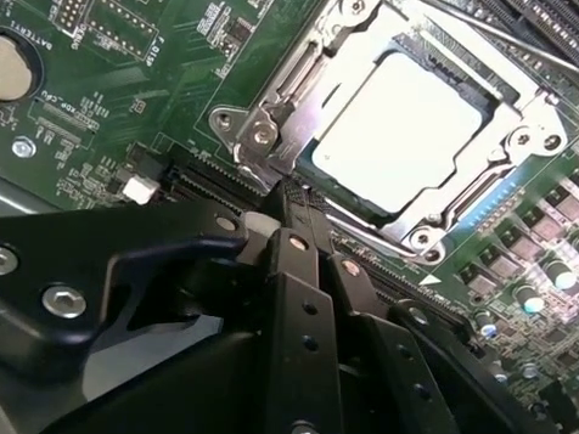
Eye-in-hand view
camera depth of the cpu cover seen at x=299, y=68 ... 14 cm
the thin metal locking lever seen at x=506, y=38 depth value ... 15 cm
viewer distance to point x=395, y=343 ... 9 cm
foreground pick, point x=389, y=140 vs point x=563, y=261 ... point x=389, y=140
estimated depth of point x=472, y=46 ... 15 cm
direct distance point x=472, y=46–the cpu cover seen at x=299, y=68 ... 5 cm
